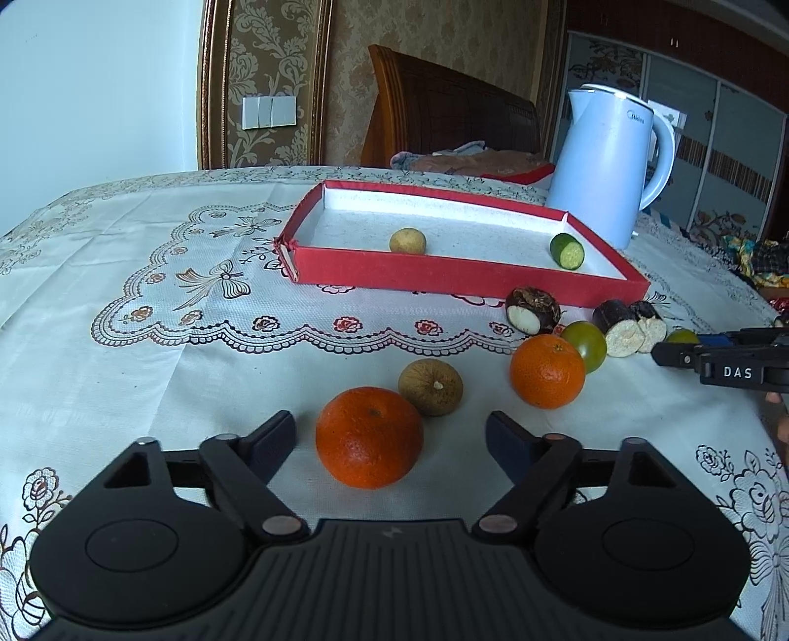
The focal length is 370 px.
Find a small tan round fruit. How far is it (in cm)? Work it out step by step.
Location: (428, 383)
Opposite edges: (409, 364), (455, 408)
Span in the image = √((455 − 409)² + (408 − 364)²) = 64 px
Actual span ≈ 3.1 cm
Depth = focal length × actual span / span in the image = 370 × 3.1 / 64 = 17.9 cm
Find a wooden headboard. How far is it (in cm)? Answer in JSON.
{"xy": [431, 107], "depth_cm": 128.8}
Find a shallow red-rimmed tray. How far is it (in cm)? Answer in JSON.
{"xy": [486, 243], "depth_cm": 37.6}
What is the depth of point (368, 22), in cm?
96.2
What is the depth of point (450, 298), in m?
0.278
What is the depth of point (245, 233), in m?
0.340
